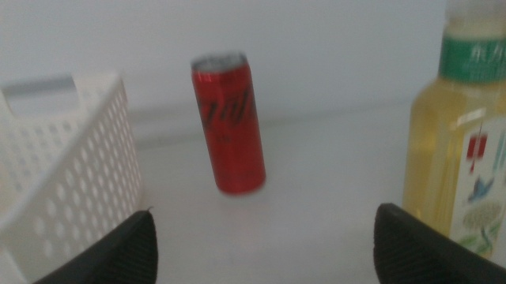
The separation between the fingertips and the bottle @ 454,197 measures 7 in.
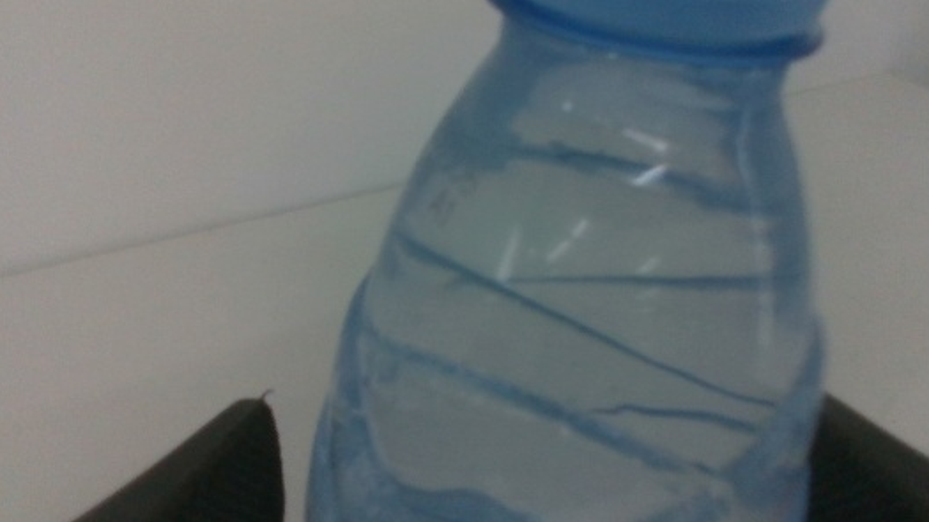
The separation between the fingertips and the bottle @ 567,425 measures 6 in.
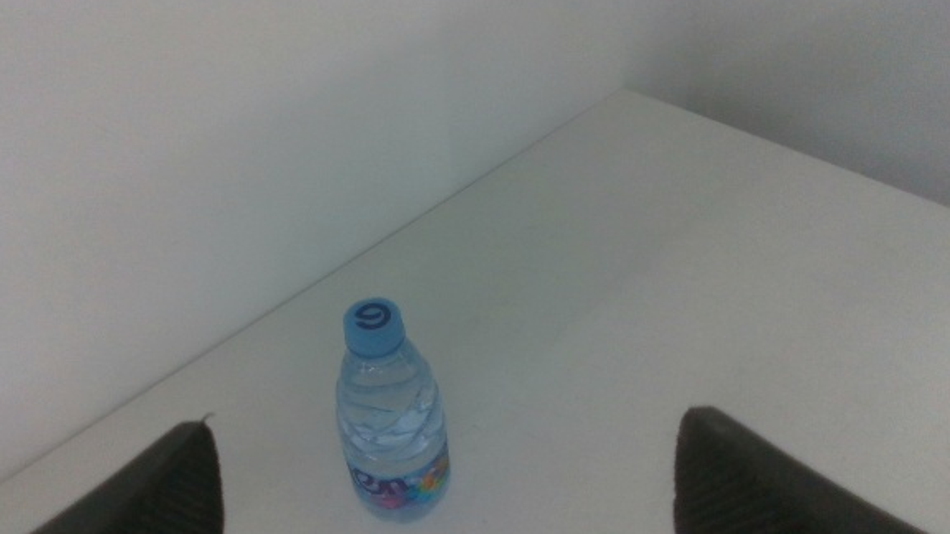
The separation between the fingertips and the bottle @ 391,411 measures 11 in.
